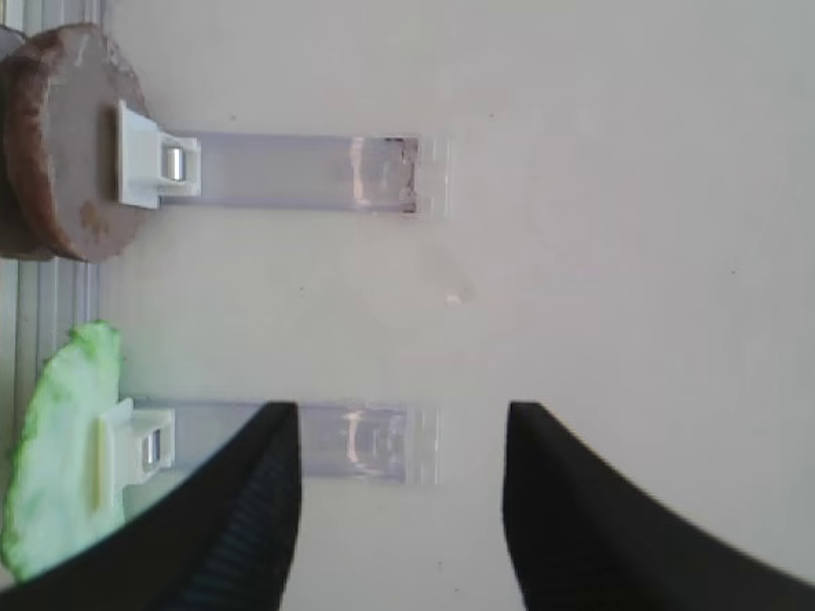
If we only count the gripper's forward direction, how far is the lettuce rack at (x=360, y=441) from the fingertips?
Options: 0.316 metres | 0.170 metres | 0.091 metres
0.170 metres
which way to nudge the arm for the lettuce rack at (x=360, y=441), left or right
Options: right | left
left
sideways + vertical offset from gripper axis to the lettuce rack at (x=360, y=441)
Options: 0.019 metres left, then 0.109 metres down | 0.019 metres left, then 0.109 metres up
0.019 metres left, then 0.109 metres down
